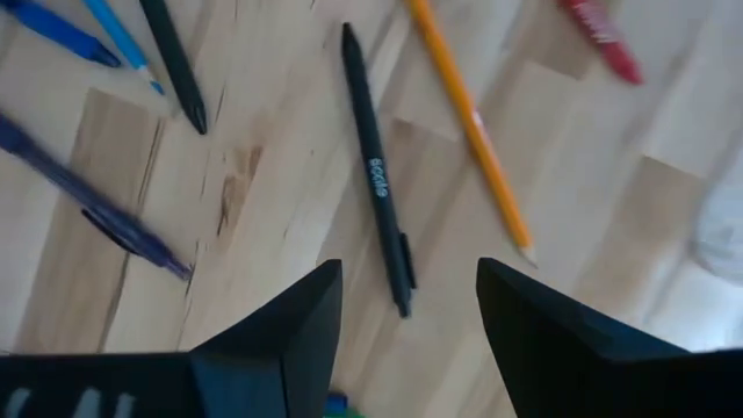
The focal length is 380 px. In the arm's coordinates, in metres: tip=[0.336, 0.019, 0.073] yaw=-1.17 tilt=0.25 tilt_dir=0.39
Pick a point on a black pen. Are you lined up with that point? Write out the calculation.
Black pen: at (377, 174)
Where the gripper would land: (399, 229)
Offset right in the image: about -0.012 m
Offset up in the image: about 0.027 m
Image right, in the arm's axes = (cos(yaw), sin(yaw)) = (cos(-1.17), sin(-1.17)) = (0.390, -0.921)
Image up, in the arm's axes = (-sin(yaw), cos(yaw)) = (0.921, 0.390)
Move = offset right * image right + offset up * image up = -0.012 * (0.390, -0.921) + 0.027 * (0.921, 0.390) = (0.020, 0.022) m
Goal = tip + move = (0.336, 0.019) + (0.020, 0.022) = (0.356, 0.041) m
Distance to move = sqrt(0.020^2 + 0.022^2) = 0.030 m
Lined up (within 0.02 m)? 0.030 >= 0.02, so no
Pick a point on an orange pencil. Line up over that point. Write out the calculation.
Orange pencil: at (470, 122)
Where the gripper would land: (399, 229)
Offset right in the image: about 0.033 m
Offset up in the image: about 0.053 m
Image right, in the arm's axes = (cos(yaw), sin(yaw)) = (cos(-1.17), sin(-1.17)) = (0.390, -0.921)
Image up, in the arm's axes = (-sin(yaw), cos(yaw)) = (0.921, 0.390)
Move = offset right * image right + offset up * image up = 0.033 * (0.390, -0.921) + 0.053 * (0.921, 0.390) = (0.062, -0.010) m
Goal = tip + move = (0.336, 0.019) + (0.062, -0.010) = (0.398, 0.009) m
Distance to move = sqrt(0.062^2 + (-0.010)^2) = 0.063 m
Already lined up (within 0.02 m)? 0.063 >= 0.02, so no
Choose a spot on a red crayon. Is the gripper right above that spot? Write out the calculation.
Red crayon: at (598, 41)
Where the gripper would land: (399, 229)
Offset right in the image: about 0.095 m
Offset up in the image: about 0.092 m
Image right, in the arm's axes = (cos(yaw), sin(yaw)) = (cos(-1.17), sin(-1.17)) = (0.390, -0.921)
Image up, in the arm's axes = (-sin(yaw), cos(yaw)) = (0.921, 0.390)
Move = offset right * image right + offset up * image up = 0.095 * (0.390, -0.921) + 0.092 * (0.921, 0.390) = (0.122, -0.052) m
Goal = tip + move = (0.336, 0.019) + (0.122, -0.052) = (0.458, -0.033) m
Distance to move = sqrt(0.122^2 + (-0.052)^2) = 0.133 m
Lined up (within 0.02 m)? 0.133 >= 0.02, so no
